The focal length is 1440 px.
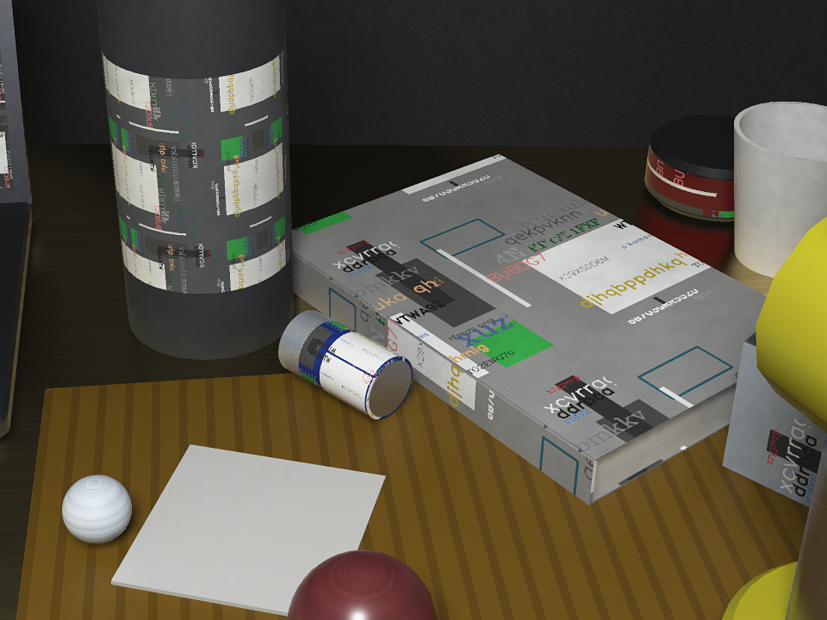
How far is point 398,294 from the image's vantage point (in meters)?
0.745

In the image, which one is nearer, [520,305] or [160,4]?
[160,4]

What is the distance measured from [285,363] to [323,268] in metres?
0.073

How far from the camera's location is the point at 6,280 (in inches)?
30.53

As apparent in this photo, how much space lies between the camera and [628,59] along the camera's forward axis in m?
1.090

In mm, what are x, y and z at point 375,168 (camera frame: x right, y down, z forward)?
(-25, -91, 922)

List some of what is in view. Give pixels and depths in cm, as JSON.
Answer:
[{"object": "tile", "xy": [247, 528], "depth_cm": 62.6}, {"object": "ball", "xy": [96, 509], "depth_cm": 60.1}]

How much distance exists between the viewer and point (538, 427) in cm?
65.7

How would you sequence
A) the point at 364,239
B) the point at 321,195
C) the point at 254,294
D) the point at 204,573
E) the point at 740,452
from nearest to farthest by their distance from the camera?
the point at 204,573 < the point at 740,452 < the point at 254,294 < the point at 364,239 < the point at 321,195

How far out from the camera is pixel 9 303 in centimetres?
75.6

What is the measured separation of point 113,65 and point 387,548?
255 millimetres

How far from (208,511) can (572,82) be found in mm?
574

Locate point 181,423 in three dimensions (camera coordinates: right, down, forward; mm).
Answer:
(-112, 54, 692)

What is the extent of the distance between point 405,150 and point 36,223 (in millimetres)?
243

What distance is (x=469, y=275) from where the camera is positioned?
2.503 ft

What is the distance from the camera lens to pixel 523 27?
3.522 ft

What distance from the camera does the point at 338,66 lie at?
3.562ft

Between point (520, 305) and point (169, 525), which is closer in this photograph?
point (169, 525)
